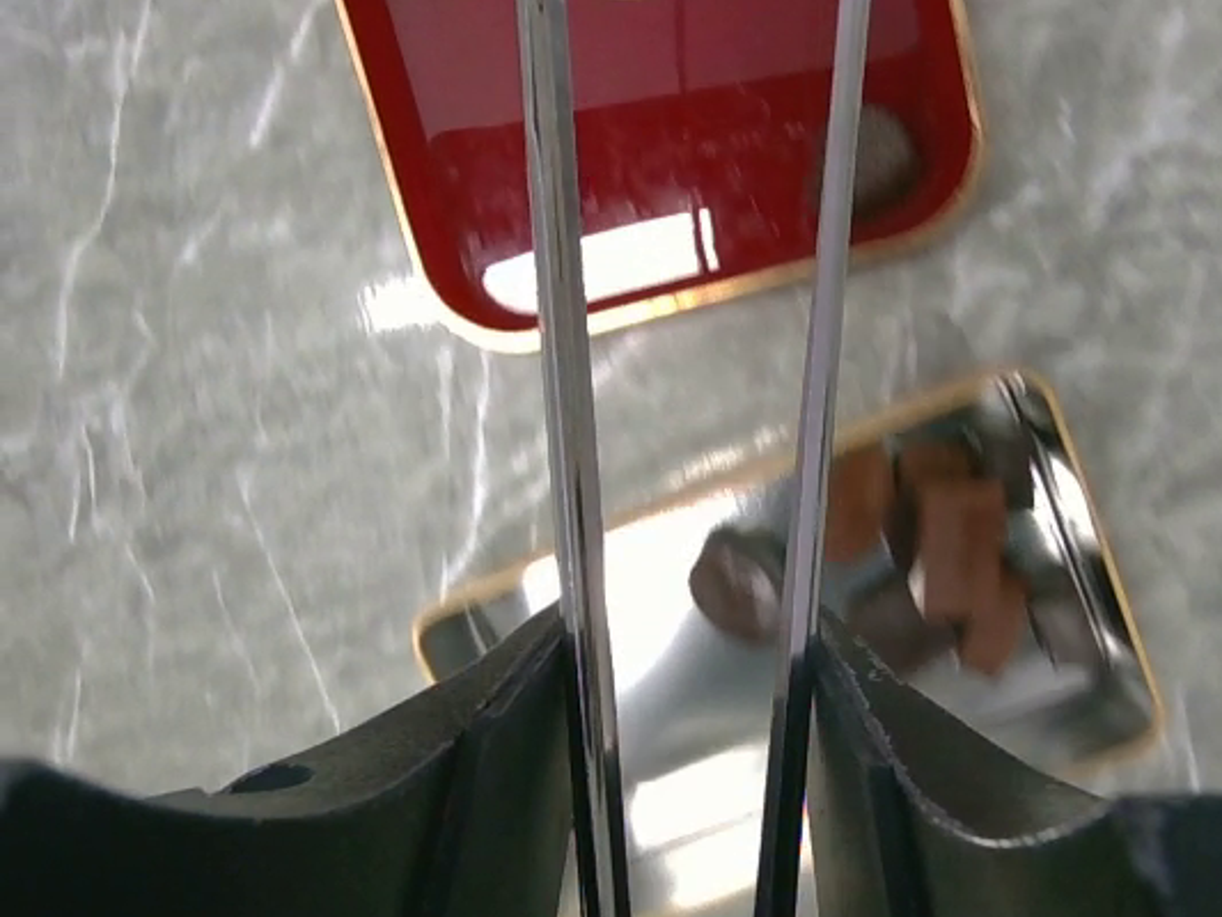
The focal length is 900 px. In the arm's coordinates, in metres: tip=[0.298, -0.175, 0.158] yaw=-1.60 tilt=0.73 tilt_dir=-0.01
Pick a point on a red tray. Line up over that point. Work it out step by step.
Red tray: at (700, 69)
Where the gripper would land: (723, 499)
Error right in the picture ≈ -0.008 m
Error up in the picture ≈ 0.130 m
Picture right, in the arm's axes = (cos(yaw), sin(yaw)) = (cos(-1.60), sin(-1.60)) = (-0.029, -1.000)
Picture up, in the arm's axes = (-sin(yaw), cos(yaw)) = (1.000, -0.029)
Move = error right × picture right + error up × picture up = -0.008 × (-0.029, -1.000) + 0.130 × (1.000, -0.029) = (0.130, 0.004) m
New position = tip + move = (0.298, -0.175) + (0.130, 0.004) = (0.428, -0.171) m
Length of the move = √(0.130² + 0.004²) = 0.130 m
Lined up before the move (within 0.02 m)? 0.130 ≥ 0.02, so no
